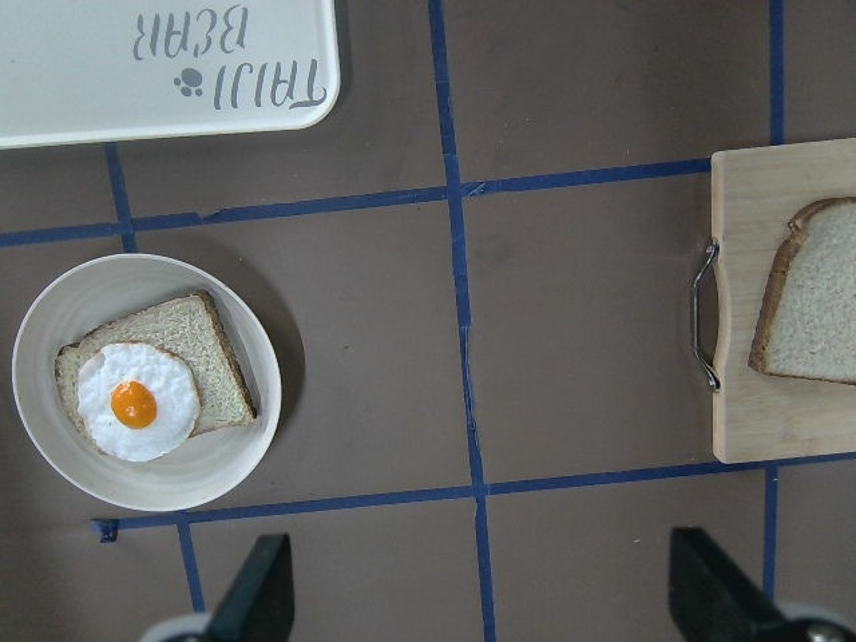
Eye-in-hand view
With a single light equally far from each, which of the plate @ (114,286) or the fried egg @ (138,397) would shade a tinier patch of the surface behind it?
The fried egg.

Where, right or left, would the plate @ (114,286) be in a top-bottom flipped copy of the picture?
Left.

A person stands in front of the camera, facing it. Which of their hands, left or right, is farther from the plate @ (114,286)?
Left.

Which one could be packed into the other's tight-fitting case, the fried egg @ (138,397) or the plate @ (114,286)?
The fried egg.

